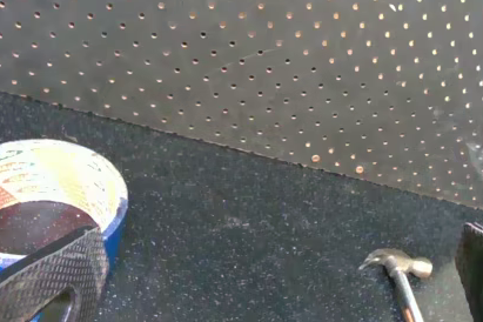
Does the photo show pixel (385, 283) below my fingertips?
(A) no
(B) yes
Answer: B
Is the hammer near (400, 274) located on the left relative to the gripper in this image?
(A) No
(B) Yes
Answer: A
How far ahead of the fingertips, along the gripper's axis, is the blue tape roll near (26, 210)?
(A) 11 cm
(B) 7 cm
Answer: A
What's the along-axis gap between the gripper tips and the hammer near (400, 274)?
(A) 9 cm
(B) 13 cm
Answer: B
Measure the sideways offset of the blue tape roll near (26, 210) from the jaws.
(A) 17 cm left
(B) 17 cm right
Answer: A
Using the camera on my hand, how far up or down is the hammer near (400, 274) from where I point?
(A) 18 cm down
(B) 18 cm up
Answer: A
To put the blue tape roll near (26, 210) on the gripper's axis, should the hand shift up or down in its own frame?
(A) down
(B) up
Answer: A
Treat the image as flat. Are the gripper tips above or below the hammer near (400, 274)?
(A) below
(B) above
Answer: B
